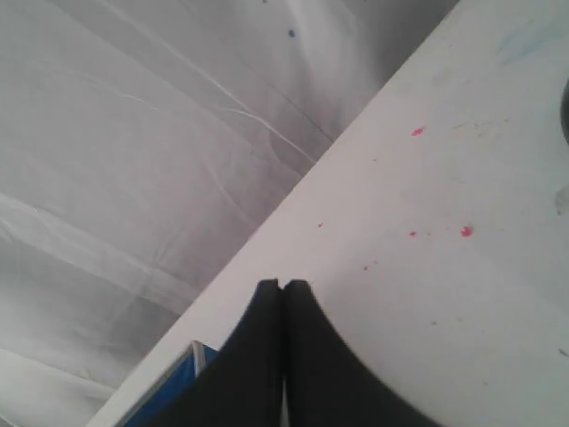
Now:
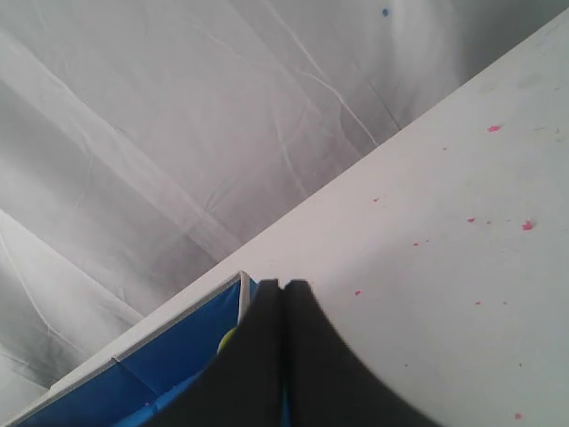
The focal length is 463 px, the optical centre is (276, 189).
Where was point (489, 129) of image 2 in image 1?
[413, 133]
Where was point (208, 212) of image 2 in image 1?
[158, 268]
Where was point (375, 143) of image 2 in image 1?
[312, 161]
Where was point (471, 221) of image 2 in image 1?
[413, 234]
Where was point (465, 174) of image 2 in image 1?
[399, 185]
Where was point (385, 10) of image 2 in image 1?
[291, 31]
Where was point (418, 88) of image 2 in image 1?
[340, 99]
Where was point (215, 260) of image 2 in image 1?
[175, 313]
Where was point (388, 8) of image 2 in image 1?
[293, 29]
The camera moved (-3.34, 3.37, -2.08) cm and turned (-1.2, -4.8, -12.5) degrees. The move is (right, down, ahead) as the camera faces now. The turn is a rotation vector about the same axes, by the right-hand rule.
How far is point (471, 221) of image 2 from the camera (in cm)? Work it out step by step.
In image 1: (413, 234)
Lens distortion: small
Without the rotation = (413, 234) rotated by (1.2, 4.8, 12.5) degrees = (443, 259)
Disparity in y = 259 - 221 = 38 px
Pixels from centre = 259 - 189 = 70 px
Depth = (focal length × move down - pixels from centre × move ahead) / disparity = (463 × 3.37 - 70 × (-2.08)) / 38 = (1560.31 - (-145.6)) / 38 = 1705.91 / 38 = 44.9 cm
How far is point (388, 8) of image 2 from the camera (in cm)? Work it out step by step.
In image 1: (293, 29)
Lens distortion: small
Without the rotation = (293, 29) rotated by (1.2, 4.8, 12.5) degrees = (368, 28)
Disparity in x = 368 - 388 = -20 px
Pixels from centre = 368 - 276 = 92 px
Depth = (focal length × move right - pixels from centre × move ahead) / disparity = (463 × (-3.34) - 92 × (-2.08)) / (-20) = (-1546.42 - (-191.36)) / (-20) = -1355.06 / (-20) = 67.8 cm
